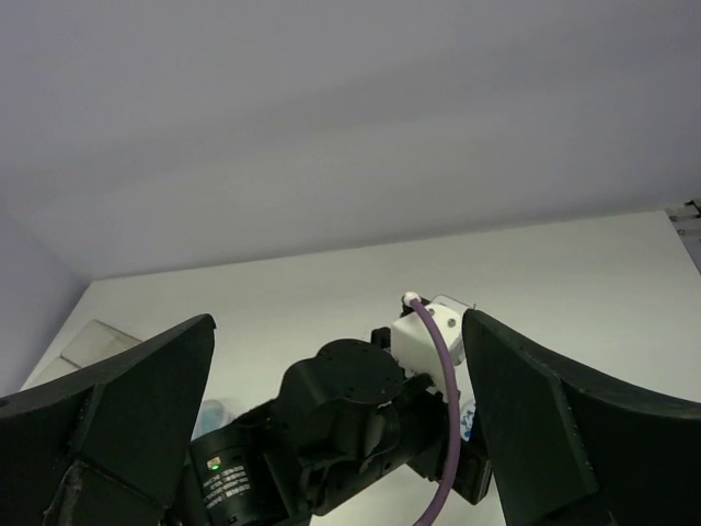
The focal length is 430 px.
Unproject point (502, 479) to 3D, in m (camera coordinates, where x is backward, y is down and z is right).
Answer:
(-0.113, 0.056, 0.039)

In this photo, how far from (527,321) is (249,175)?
1.557ft

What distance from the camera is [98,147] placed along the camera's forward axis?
0.692 meters

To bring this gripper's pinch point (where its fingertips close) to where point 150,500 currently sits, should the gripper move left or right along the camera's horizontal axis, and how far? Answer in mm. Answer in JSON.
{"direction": "left", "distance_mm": 43}

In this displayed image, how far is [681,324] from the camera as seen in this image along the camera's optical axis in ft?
1.700

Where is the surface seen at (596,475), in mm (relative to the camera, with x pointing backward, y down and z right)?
(-68, 33, 39)

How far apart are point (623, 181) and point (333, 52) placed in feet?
1.477

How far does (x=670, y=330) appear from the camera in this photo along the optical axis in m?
0.517

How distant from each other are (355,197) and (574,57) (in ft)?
1.159

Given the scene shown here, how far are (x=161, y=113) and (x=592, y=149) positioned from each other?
61.8 centimetres

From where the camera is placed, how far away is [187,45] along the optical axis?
1.819ft

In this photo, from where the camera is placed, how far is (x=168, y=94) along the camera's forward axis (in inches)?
24.03

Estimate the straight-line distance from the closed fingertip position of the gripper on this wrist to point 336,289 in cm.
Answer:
57.5

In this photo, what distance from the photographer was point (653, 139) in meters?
0.571

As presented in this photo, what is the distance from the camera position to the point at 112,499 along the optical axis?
87 millimetres

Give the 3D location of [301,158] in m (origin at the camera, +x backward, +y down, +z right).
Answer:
(-0.663, -0.165, -0.078)

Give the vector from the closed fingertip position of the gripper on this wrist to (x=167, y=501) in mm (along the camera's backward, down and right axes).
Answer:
(38, 42, -43)

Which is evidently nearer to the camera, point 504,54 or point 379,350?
point 379,350

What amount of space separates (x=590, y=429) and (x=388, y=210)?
658 mm

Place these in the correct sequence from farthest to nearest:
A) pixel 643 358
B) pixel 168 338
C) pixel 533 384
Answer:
pixel 643 358
pixel 168 338
pixel 533 384

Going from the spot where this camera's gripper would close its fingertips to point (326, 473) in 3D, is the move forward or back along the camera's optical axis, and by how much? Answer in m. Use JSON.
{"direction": "forward", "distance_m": 0.112}

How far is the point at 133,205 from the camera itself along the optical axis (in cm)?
78.1

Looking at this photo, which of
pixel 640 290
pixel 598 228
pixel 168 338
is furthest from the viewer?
pixel 598 228

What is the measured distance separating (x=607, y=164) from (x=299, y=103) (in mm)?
441

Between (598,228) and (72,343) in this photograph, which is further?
(72,343)

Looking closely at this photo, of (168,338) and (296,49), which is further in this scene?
(296,49)

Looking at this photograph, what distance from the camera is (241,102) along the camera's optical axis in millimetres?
605
